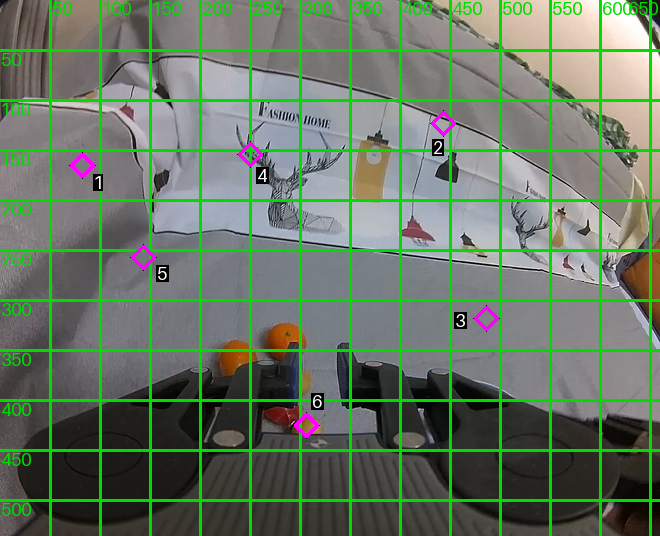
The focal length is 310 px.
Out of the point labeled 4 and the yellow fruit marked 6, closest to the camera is the yellow fruit marked 6.
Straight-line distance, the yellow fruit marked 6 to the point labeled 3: 343 millimetres.
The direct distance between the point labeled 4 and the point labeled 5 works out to 244 millimetres.
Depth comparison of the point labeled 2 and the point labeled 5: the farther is the point labeled 2.
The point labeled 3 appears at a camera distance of 432 millimetres.
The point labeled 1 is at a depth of 197 millimetres.
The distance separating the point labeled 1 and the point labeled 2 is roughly 583 millimetres.
